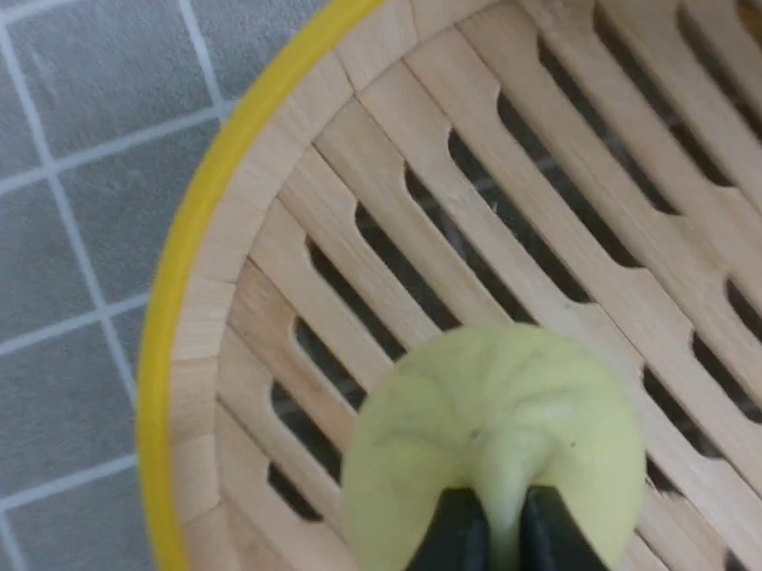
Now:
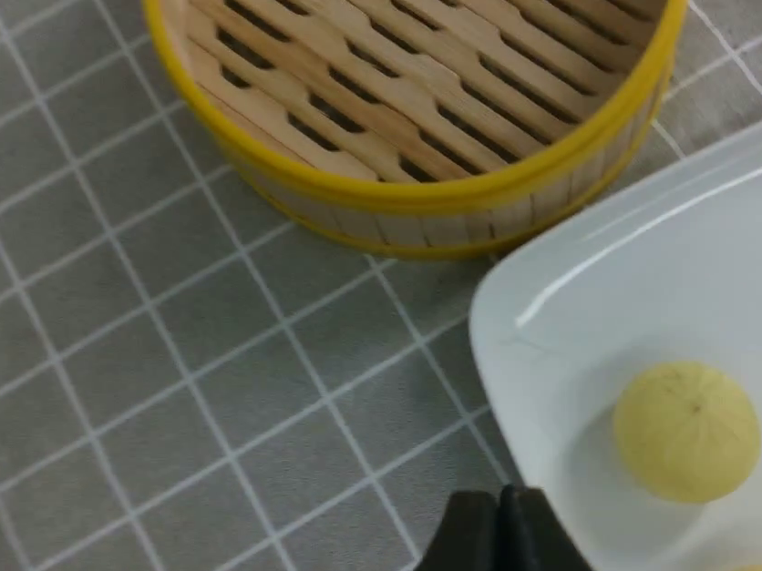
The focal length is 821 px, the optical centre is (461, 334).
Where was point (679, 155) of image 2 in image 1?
out of view
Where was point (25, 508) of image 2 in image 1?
out of view
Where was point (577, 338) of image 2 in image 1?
out of view
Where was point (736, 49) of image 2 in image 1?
out of view
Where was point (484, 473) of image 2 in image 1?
out of view
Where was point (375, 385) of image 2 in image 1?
out of view
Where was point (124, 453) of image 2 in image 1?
out of view
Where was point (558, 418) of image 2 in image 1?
out of view
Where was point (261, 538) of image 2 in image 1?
out of view
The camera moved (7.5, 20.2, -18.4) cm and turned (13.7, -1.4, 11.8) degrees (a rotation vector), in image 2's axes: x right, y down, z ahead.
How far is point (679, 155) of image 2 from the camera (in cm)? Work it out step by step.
In image 1: out of view, so can't triangulate
Estimated depth ≈ 37.6 cm
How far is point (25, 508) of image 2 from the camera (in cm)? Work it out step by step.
In image 1: out of view, so can't triangulate
Estimated depth ≈ 35.7 cm
